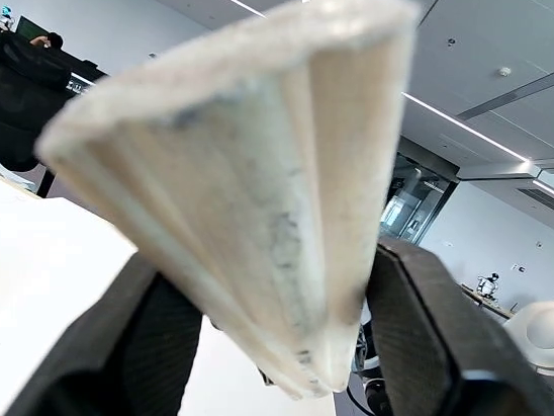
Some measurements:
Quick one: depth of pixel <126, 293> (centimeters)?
Pixel <126, 293> sits about 6.0 cm away.
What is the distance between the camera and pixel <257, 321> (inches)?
About 2.9 in.
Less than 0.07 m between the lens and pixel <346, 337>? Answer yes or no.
No
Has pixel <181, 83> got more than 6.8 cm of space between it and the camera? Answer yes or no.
No
